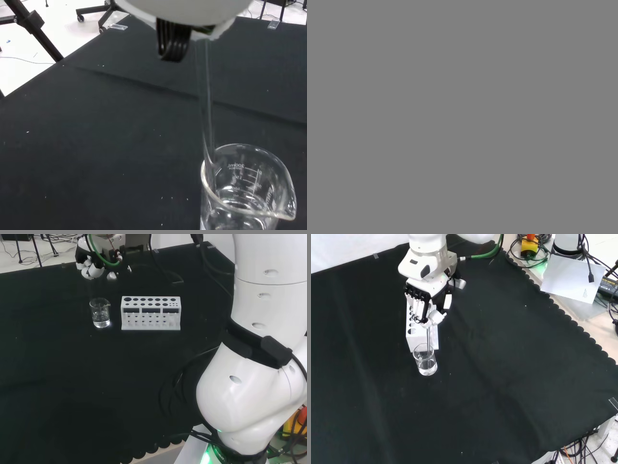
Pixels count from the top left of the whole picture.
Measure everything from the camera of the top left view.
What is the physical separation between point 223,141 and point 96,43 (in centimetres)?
38.0

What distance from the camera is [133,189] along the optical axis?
1.127 feet

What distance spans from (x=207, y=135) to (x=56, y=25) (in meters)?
2.506

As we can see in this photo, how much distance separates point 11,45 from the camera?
2235 mm

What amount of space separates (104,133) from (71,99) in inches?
4.36

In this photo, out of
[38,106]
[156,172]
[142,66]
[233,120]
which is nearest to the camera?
[156,172]

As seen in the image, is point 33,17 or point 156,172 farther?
point 33,17

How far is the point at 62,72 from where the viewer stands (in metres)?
0.556

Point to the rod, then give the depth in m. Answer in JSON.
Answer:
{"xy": [206, 105], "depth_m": 0.440}

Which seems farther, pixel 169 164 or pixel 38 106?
pixel 38 106

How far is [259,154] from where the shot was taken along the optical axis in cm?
24.9

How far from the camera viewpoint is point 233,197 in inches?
11.28

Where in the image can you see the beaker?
(247,189)

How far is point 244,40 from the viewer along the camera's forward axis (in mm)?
602

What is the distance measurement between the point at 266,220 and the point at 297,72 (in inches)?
13.80

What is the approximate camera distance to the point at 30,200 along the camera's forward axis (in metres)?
0.342

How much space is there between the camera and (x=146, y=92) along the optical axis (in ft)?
1.600

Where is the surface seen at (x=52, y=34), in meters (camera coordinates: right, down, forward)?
(-0.842, -0.666, 2.428)

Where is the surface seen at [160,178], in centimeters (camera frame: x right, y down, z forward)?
(0.6, 7.6, 35.3)
